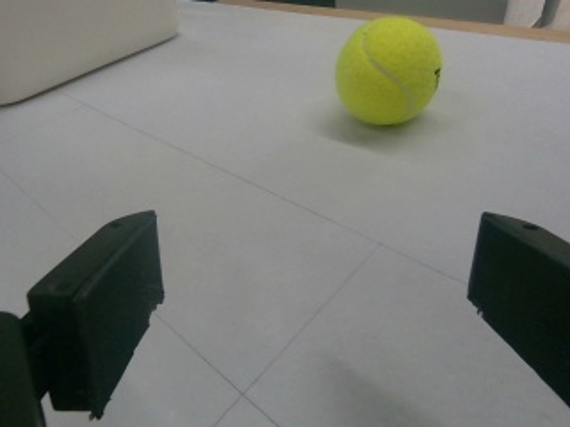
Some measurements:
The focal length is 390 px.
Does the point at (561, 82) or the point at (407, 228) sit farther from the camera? The point at (561, 82).
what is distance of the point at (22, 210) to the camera 0.236 meters.
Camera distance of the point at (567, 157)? 0.225 meters.
